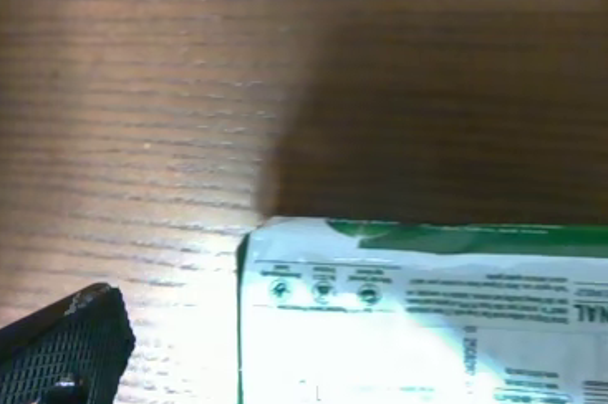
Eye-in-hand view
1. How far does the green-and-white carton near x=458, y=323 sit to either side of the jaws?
right by 16 mm
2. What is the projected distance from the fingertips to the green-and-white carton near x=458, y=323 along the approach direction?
approx. 7 mm
